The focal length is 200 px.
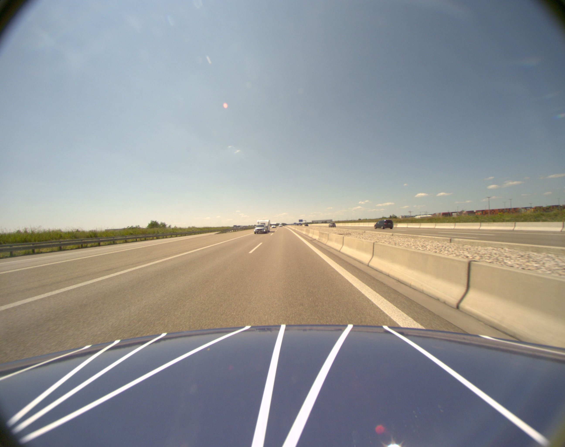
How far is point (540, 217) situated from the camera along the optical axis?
21.0 metres

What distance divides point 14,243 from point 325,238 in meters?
25.6

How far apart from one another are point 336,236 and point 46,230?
90.1 feet

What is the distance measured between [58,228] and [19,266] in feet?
52.1

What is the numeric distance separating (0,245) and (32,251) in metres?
2.62

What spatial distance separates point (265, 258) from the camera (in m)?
9.86

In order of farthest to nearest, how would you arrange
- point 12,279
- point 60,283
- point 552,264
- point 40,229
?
point 40,229, point 12,279, point 60,283, point 552,264

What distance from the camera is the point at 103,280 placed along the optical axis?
6.46 meters

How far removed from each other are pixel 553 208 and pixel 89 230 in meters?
51.6

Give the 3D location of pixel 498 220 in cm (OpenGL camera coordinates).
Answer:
(2685, 61, -2478)

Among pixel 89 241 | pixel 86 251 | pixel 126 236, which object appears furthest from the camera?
pixel 126 236

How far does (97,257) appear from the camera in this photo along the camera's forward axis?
11.6m

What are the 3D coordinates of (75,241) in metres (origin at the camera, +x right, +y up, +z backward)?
(-19.81, -1.46, -18.90)

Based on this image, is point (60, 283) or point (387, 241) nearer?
point (60, 283)

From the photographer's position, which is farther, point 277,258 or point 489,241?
point 489,241

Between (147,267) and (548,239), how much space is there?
23410 mm

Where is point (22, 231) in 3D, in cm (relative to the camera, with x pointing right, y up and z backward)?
(-2471, -50, -1875)

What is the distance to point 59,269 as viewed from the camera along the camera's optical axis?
332 inches

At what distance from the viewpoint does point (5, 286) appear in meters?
6.09

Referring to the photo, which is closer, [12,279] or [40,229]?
[12,279]

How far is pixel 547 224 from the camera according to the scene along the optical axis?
704 inches

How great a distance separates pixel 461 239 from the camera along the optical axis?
14.5 meters

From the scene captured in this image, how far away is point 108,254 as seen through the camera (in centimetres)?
1301
